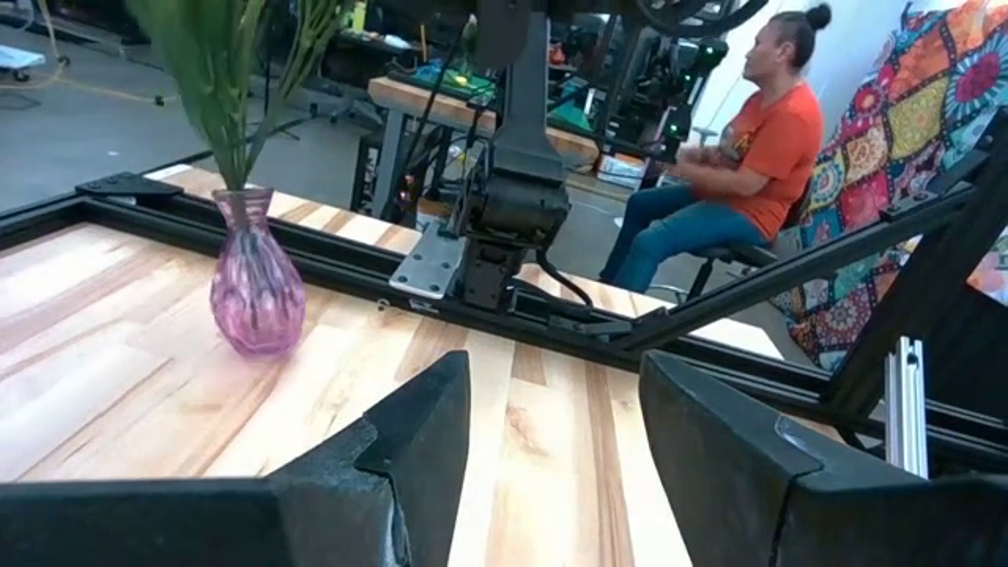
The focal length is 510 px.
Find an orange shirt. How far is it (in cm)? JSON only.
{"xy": [775, 133], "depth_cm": 172.9}
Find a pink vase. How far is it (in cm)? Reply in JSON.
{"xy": [257, 290], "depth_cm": 32.2}
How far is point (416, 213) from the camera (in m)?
2.14
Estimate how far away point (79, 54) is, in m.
3.92
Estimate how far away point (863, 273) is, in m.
2.47
